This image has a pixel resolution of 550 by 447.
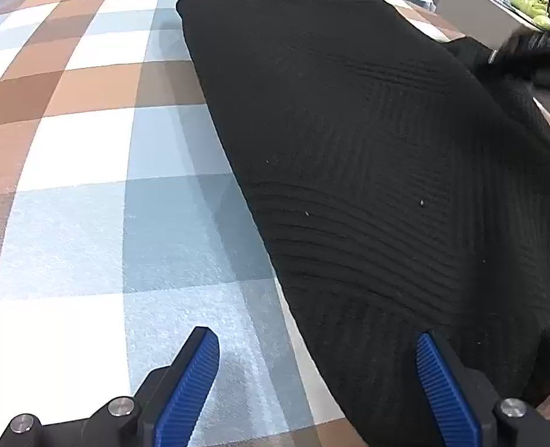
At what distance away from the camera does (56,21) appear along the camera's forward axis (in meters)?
0.331

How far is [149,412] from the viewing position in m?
0.076

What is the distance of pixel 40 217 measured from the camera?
176 mm

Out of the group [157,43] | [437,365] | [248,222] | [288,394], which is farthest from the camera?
[157,43]

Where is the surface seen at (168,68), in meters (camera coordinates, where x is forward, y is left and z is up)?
(0.283, 0.092, 0.130)

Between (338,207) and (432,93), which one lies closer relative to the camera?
(338,207)

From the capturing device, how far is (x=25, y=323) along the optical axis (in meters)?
0.139

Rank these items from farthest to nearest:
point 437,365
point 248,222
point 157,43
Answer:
point 157,43, point 248,222, point 437,365

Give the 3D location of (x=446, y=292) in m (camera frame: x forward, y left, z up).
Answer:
(0.152, -0.078, -0.031)

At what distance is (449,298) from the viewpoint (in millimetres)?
151

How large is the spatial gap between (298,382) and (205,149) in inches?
5.87

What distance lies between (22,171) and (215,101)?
5.32 inches

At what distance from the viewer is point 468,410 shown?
6.9cm

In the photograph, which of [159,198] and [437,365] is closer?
[437,365]

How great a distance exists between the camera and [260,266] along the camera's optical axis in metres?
0.182

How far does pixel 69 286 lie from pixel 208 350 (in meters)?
0.089

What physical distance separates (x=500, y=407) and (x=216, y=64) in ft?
0.829

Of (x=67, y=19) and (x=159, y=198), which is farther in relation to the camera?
(x=67, y=19)

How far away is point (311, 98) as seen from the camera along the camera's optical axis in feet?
0.721

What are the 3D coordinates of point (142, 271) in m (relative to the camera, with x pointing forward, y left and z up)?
(0.169, 0.065, -0.022)

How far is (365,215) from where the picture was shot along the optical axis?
16.9cm

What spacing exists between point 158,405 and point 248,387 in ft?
0.231

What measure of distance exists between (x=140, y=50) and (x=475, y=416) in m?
0.354
